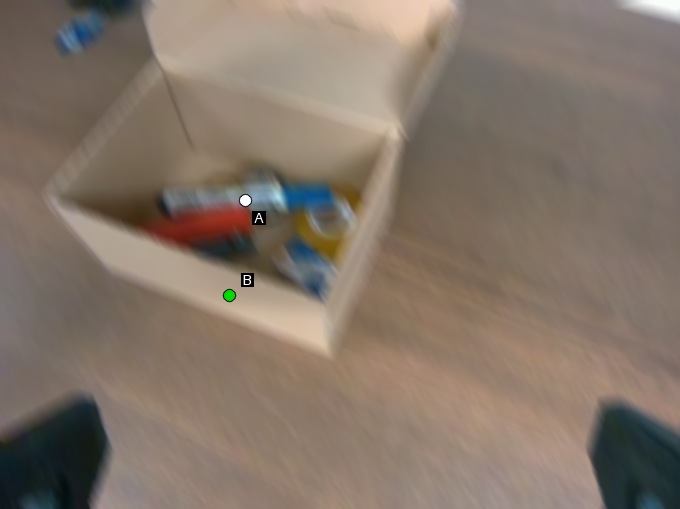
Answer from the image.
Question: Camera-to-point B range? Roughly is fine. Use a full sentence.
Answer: Relative to the camera, point B sits at a depth of 0.34 m.

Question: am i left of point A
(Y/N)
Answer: N.

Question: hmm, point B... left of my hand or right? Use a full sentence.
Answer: Aligning the TCP with point B requires a shift to the left.

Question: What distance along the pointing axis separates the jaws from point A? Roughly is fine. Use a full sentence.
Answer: The gripper's remaining advance to be level with point A is 0.31 m.

